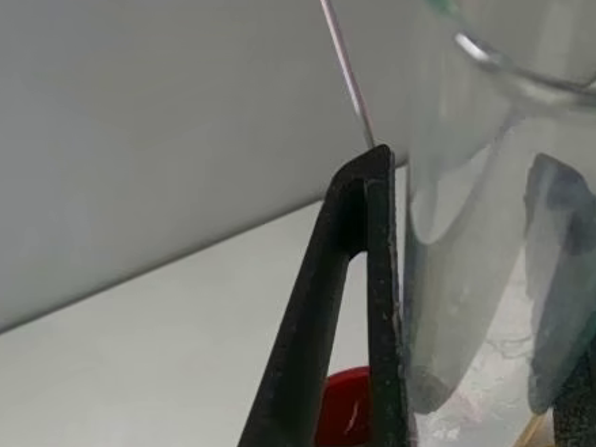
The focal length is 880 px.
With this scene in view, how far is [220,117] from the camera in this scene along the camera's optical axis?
1.224 ft

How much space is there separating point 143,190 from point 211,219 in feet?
0.14

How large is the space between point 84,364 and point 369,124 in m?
0.18

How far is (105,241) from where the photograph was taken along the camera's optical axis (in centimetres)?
41.7

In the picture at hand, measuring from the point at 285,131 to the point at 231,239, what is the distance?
7.5 centimetres

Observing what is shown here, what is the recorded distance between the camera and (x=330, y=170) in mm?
428

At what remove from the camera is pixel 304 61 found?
1.187 ft

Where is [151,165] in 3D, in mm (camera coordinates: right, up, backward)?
(-62, 25, -385)

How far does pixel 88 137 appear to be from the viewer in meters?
0.36

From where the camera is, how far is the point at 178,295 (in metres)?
0.43

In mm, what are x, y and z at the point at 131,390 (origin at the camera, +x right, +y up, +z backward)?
(-75, -77, -414)

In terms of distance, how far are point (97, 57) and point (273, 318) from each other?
149 millimetres

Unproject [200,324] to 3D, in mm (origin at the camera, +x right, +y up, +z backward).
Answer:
(-45, -47, -423)

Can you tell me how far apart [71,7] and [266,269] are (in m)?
0.17

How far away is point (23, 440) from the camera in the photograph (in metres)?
0.41

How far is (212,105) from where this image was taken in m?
0.36

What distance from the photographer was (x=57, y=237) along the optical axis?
405 mm
